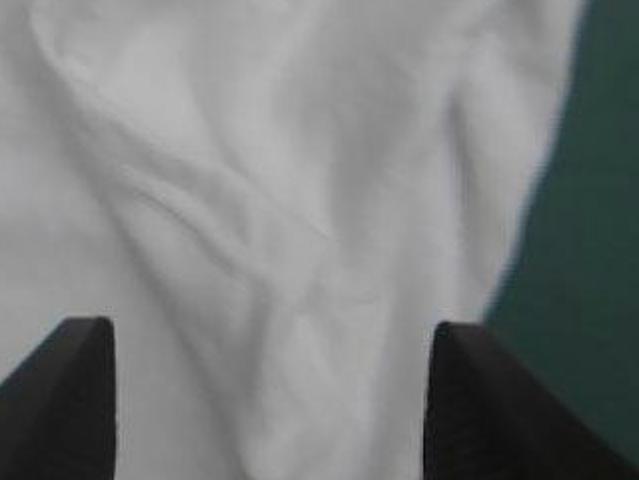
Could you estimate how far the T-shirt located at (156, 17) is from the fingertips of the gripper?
about 0.145 m
